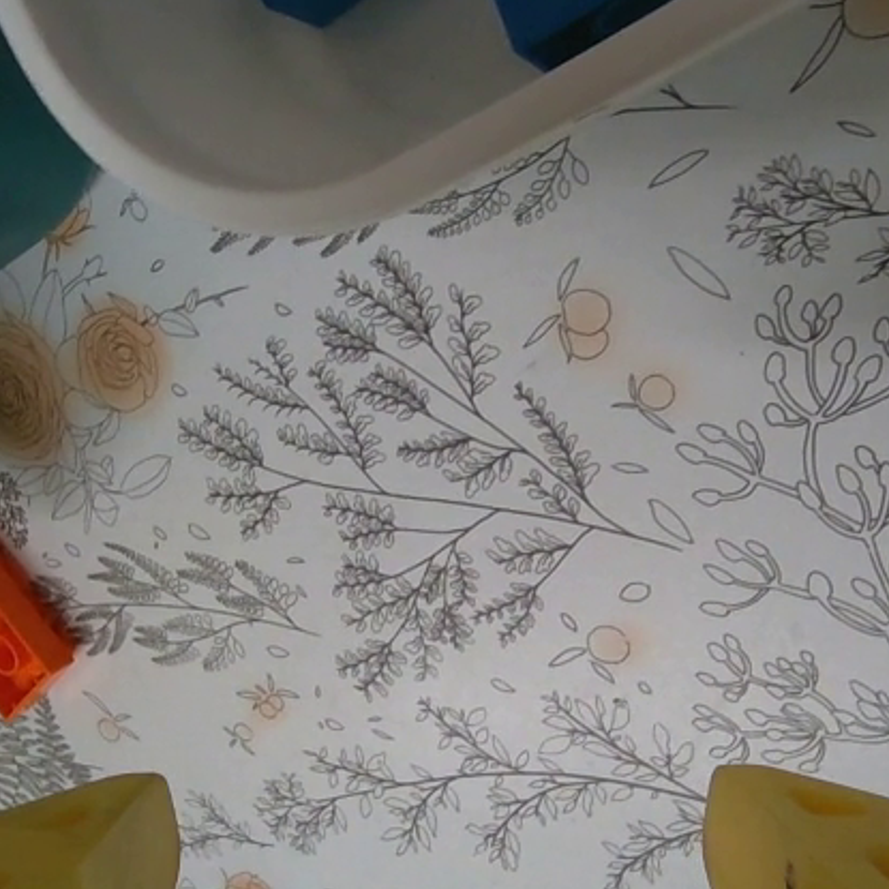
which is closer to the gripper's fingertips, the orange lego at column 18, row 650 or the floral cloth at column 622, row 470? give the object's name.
floral cloth
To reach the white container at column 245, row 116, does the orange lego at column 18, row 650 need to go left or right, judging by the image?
right
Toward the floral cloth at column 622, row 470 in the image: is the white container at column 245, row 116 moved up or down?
down
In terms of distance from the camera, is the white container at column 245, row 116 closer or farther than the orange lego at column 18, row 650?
closer
